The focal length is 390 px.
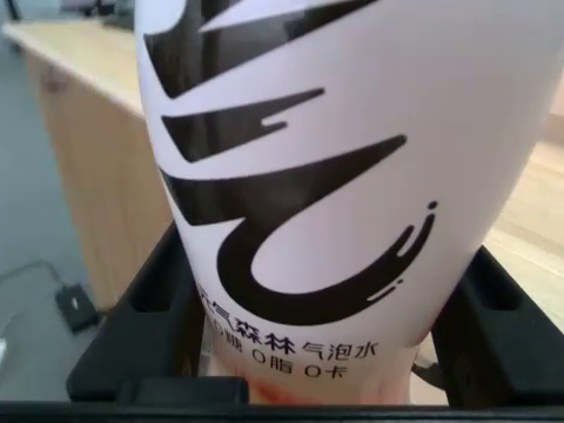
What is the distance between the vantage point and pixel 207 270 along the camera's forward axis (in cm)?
7.5

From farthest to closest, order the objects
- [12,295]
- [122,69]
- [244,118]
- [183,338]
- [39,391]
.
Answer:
[12,295] > [39,391] > [122,69] > [183,338] > [244,118]

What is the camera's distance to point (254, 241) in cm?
6.5

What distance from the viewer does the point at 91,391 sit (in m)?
0.065

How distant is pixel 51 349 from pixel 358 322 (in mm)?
1532

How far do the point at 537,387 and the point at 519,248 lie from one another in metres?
0.331

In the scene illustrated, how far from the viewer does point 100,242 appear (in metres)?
1.324

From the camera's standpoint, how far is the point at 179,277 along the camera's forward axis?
0.090 meters

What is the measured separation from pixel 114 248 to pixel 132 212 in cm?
15.2

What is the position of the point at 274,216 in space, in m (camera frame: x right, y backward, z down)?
(-0.001, -0.062, 0.001)

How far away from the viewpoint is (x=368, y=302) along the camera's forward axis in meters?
0.070

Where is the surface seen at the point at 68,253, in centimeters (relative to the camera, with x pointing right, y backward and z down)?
(-91.2, -163.8, 17.9)

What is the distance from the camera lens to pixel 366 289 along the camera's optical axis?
68 millimetres

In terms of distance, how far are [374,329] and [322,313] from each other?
0.039 feet

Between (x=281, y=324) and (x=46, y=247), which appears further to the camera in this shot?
(x=46, y=247)

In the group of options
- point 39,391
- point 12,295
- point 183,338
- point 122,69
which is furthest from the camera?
point 12,295

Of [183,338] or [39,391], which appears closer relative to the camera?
[183,338]

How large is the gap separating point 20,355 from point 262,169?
5.194ft

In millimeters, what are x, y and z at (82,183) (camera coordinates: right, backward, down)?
(-619, -1192, -85)

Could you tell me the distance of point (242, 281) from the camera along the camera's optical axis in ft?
0.233

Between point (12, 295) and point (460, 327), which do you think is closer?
point (460, 327)

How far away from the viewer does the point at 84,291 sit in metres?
1.471
